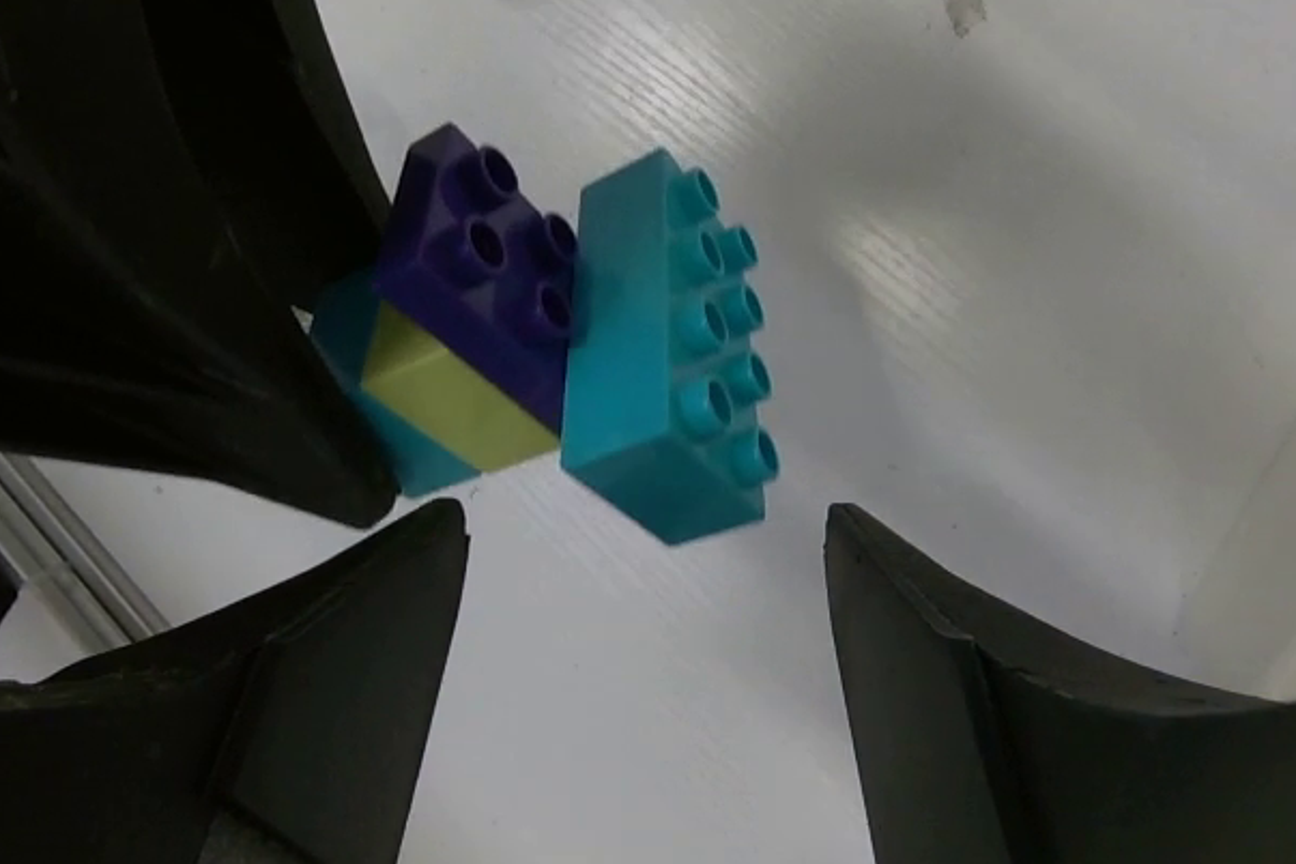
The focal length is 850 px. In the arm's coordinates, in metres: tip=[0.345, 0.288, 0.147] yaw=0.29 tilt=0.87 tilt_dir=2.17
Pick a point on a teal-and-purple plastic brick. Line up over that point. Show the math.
Teal-and-purple plastic brick: pixel (667, 383)
Spot straight below the gripper: (796, 448)
Offset right in the picture ≈ 0.013 m (as if seen from straight overhead; perspective puts the point's pixel left of the landing spot)
Offset up in the picture ≈ 0.024 m
Picture right, in the arm's axes = (cos(yaw), sin(yaw)) = (cos(0.29), sin(0.29)) = (0.958, 0.286)
Picture up, in the arm's axes = (-sin(yaw), cos(yaw)) = (-0.286, 0.958)
Move = offset right × picture right + offset up × picture up = 0.013 × (0.958, 0.286) + 0.024 × (-0.286, 0.958) = (0.006, 0.027) m
New position = tip + move = (0.345, 0.288) + (0.006, 0.027) = (0.351, 0.315) m
Distance to move = √(0.006² + 0.027²) = 0.028 m
Lined up already (within 0.02 m)? 0.028 ≥ 0.02, so no
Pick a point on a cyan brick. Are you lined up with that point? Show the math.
Cyan brick: pixel (347, 310)
Spot straight below the gripper: (796, 448)
Offset right in the picture ≈ -0.048 m
Offset up in the picture ≈ 0.036 m
Picture right, in the arm's axes = (cos(yaw), sin(yaw)) = (cos(0.29), sin(0.29)) = (0.958, 0.286)
Picture up, in the arm's axes = (-sin(yaw), cos(yaw)) = (-0.286, 0.958)
Move = offset right × picture right + offset up × picture up = -0.048 × (0.958, 0.286) + 0.036 × (-0.286, 0.958) = (-0.056, 0.021) m
New position = tip + move = (0.345, 0.288) + (-0.056, 0.021) = (0.289, 0.309) m
Distance to move = √((-0.056)² + 0.021²) = 0.060 m
Lined up (within 0.02 m)? 0.060 ≥ 0.02, so no
